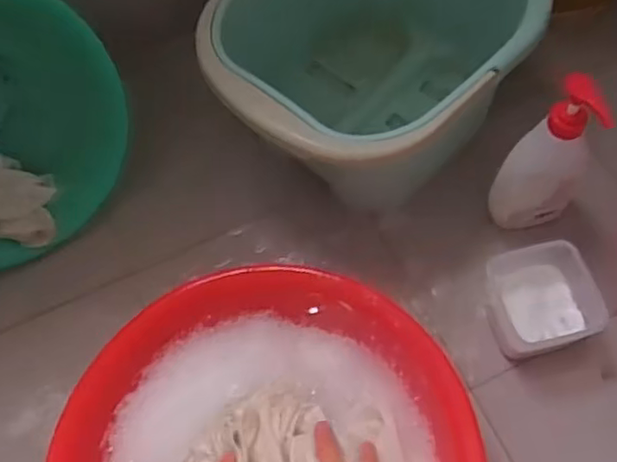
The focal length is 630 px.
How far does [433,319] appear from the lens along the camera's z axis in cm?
74.0

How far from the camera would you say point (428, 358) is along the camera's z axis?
0.599 meters

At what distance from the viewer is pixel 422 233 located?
30.70 inches

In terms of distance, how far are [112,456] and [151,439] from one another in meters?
0.040

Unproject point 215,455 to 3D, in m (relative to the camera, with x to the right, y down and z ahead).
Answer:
(-0.083, 0.202, 0.588)

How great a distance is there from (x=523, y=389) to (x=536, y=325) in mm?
70

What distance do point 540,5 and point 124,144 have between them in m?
0.505

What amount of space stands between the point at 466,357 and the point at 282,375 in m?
0.212

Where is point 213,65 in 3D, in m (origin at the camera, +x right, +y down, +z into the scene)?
(-0.095, -0.167, 0.632)

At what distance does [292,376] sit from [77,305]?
31.5cm

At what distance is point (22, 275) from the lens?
0.794m

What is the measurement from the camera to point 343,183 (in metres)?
0.789

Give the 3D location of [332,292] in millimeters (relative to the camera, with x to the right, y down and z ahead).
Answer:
(24, 61, 639)

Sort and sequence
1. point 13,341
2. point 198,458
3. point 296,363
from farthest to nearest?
point 13,341 > point 296,363 > point 198,458

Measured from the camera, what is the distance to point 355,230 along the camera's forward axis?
2.601ft

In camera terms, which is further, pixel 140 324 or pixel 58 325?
pixel 58 325

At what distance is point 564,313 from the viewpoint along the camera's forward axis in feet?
2.239

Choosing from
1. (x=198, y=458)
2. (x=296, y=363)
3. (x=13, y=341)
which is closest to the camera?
(x=198, y=458)

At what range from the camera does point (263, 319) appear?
671 mm

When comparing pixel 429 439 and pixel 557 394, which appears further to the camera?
pixel 557 394

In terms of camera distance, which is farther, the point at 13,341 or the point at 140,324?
the point at 13,341

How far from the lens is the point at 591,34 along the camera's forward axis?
2.980ft

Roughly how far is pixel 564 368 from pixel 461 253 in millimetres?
172
